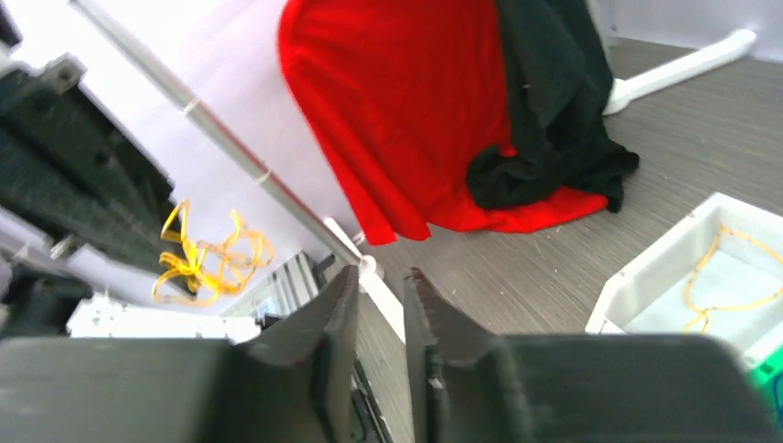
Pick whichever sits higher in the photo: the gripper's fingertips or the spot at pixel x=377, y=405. the gripper's fingertips
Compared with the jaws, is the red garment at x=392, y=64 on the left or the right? right
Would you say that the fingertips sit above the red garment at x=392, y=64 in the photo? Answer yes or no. no
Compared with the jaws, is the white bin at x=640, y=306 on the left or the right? right
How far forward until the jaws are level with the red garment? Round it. 35 cm
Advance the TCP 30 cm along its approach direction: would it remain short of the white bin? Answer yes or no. no
